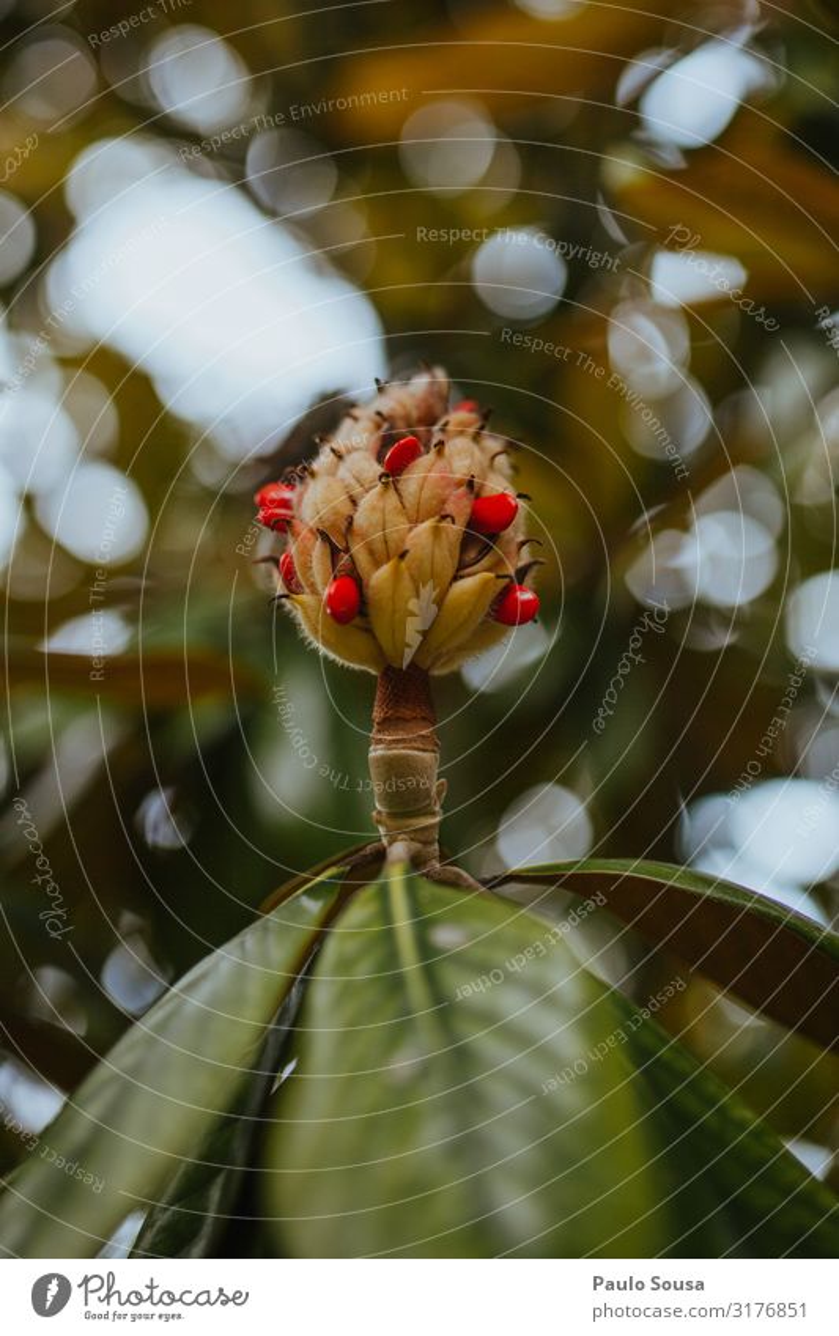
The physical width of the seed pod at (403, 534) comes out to 6.6 cm.
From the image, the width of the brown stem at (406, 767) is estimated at 1.7 cm.
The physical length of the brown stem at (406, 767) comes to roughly 5.0 cm.
